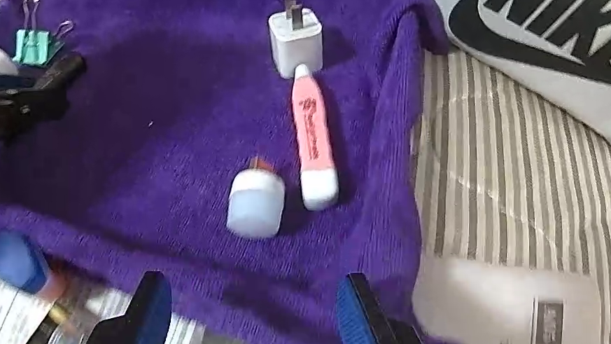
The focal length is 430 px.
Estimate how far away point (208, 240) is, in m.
0.19
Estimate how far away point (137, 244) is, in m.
0.20
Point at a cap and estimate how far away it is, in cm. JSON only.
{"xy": [255, 203], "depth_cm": 17.5}
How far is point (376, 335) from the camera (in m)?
0.09
